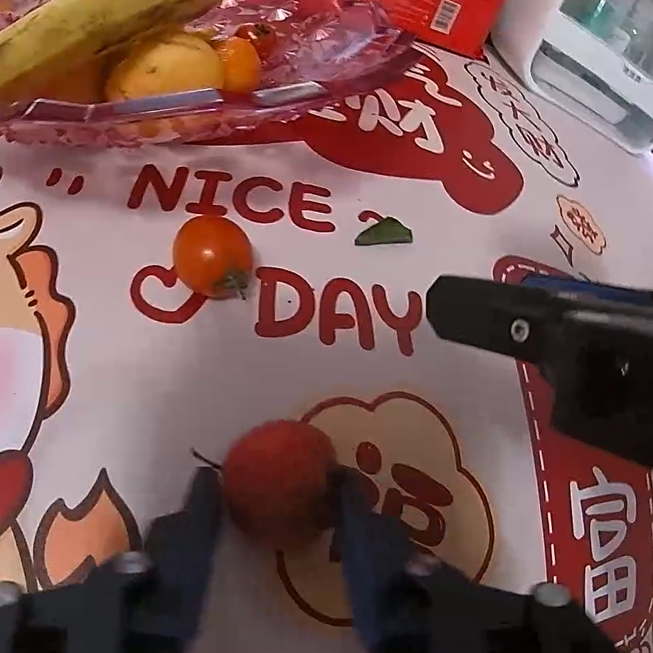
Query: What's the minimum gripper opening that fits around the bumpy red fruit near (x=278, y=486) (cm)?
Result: Something like 2.8 centimeters.
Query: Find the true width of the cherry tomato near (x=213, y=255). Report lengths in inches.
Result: My estimate is 1.1 inches.
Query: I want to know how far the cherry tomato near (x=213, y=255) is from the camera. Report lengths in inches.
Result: The camera is 5.5 inches from the cherry tomato near (x=213, y=255).
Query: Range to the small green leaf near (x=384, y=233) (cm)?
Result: I'd say 19.0 centimeters.
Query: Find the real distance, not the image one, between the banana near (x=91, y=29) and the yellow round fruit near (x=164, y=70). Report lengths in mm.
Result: Around 41 millimeters, point to point.
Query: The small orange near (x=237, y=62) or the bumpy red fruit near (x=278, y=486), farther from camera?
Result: My answer is the small orange.
